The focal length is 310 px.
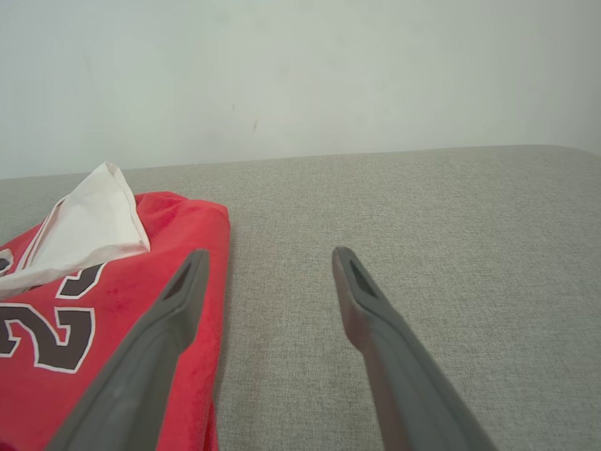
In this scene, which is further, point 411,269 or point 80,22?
point 80,22

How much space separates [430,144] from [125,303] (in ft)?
1.73

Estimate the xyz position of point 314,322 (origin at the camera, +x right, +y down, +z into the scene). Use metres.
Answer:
(0.009, 0.062, 0.191)

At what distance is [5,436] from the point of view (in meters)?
0.14

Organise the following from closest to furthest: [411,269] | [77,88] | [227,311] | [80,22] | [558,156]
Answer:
[227,311]
[411,269]
[558,156]
[80,22]
[77,88]

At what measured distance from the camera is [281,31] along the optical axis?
0.47 metres

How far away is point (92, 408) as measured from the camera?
52 mm

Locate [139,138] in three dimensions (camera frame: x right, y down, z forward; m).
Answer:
(-0.302, -0.163, 0.568)

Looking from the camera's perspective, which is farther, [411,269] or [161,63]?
[161,63]

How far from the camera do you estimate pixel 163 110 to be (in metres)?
0.54

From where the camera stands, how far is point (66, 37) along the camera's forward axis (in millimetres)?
482

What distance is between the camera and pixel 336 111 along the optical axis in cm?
52.9

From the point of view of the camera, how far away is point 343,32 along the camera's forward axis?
0.47 metres

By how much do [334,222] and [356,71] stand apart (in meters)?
0.33

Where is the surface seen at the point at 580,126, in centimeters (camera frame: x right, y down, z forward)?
(45.6, -16.2, 52.0)

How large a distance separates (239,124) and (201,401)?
48.7 centimetres

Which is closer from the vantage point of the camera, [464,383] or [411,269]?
[464,383]

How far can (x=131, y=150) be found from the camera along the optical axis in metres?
0.58

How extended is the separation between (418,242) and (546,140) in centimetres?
45.6

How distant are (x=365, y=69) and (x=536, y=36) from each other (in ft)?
0.80

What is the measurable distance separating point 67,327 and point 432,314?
23.7 centimetres

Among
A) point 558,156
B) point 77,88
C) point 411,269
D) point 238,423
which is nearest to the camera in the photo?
point 238,423

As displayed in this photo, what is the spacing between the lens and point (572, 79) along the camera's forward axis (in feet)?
1.59
